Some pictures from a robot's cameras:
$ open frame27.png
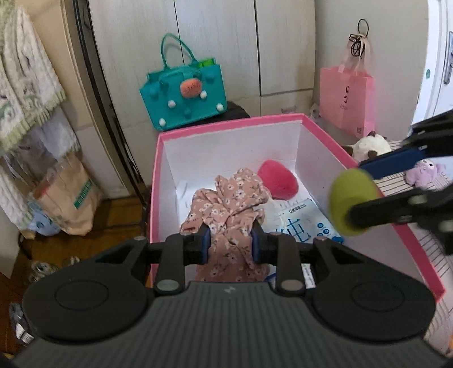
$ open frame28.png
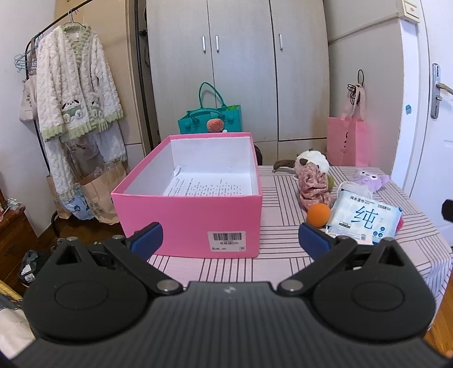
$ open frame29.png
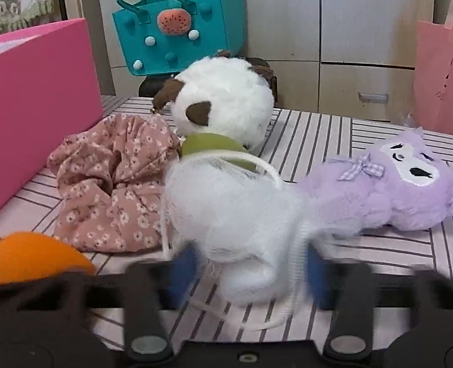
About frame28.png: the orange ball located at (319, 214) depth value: 332mm
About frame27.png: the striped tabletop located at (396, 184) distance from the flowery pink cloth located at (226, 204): 358mm
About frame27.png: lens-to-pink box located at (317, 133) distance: 258mm
